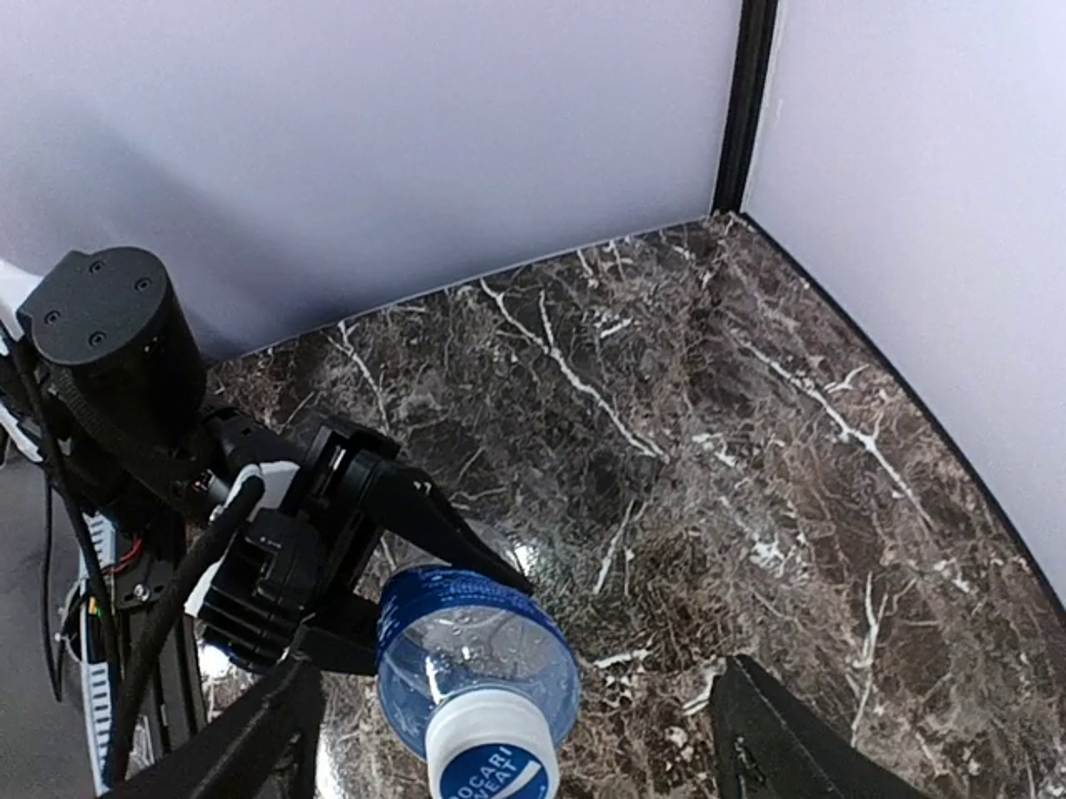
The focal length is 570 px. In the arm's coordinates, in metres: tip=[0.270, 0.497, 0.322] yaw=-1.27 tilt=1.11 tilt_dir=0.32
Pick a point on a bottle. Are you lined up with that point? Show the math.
Bottle: pixel (478, 689)
Where the gripper would land if lowered vertically: (525, 711)
Gap right in the picture: about -0.012 m
Gap up in the picture: about 0.007 m
Picture right, in the arm's axes = (cos(yaw), sin(yaw)) = (cos(-1.27), sin(-1.27)) = (0.296, -0.955)
Picture up, in the arm's axes = (-sin(yaw), cos(yaw)) = (0.955, 0.296)
Move = gap right * picture right + gap up * picture up = -0.012 * (0.296, -0.955) + 0.007 * (0.955, 0.296) = (0.003, 0.014) m
Target = tip + move = (0.270, 0.497) + (0.003, 0.014) = (0.273, 0.511) m
Length of the move = sqrt(0.003^2 + 0.014^2) = 0.014 m
Lined up (within 0.02 m)? 0.014 < 0.02, so yes
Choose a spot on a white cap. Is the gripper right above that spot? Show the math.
White cap: pixel (490, 748)
Where the gripper would land if lowered vertically: (525, 711)
Gap right in the picture: about -0.008 m
Gap up in the picture: about -0.009 m
Picture right, in the arm's axes = (cos(yaw), sin(yaw)) = (cos(-1.27), sin(-1.27)) = (0.296, -0.955)
Picture up, in the arm's axes = (-sin(yaw), cos(yaw)) = (0.955, 0.296)
Move = gap right * picture right + gap up * picture up = -0.008 * (0.296, -0.955) + (-0.009) * (0.955, 0.296) = (-0.011, 0.005) m
Target = tip + move = (0.270, 0.497) + (-0.011, 0.005) = (0.259, 0.502) m
Length of the move = sqrt((-0.011)^2 + 0.005^2) = 0.012 m
Lined up (within 0.02 m)? 0.012 < 0.02, so yes
